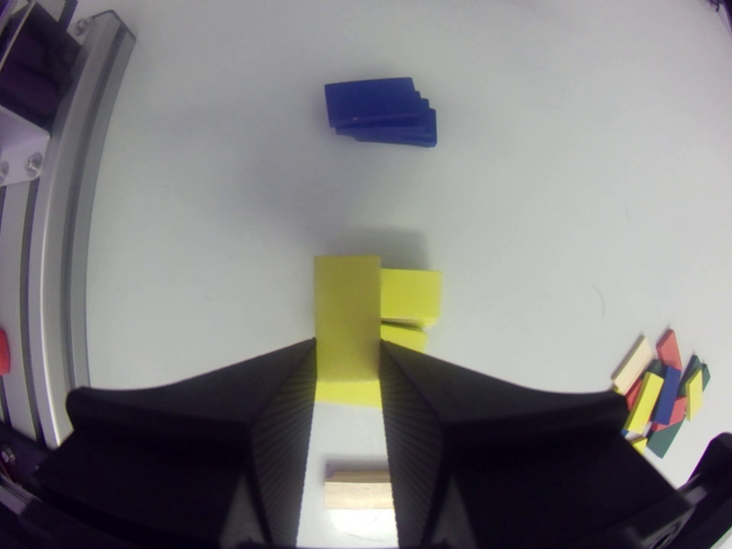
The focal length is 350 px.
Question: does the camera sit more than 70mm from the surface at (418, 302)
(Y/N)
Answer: Y

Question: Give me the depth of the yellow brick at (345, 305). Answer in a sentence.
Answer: The yellow brick at (345, 305) appears at a camera distance of 143mm.

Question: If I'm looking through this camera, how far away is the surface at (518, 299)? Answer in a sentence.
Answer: From the lens, the surface at (518, 299) is about 177mm away.

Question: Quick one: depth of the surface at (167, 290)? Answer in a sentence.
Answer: In camera coordinates, the surface at (167, 290) has a depth of 164mm.

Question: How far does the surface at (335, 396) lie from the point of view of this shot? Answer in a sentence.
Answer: The photo places the surface at (335, 396) at a depth of 163mm.

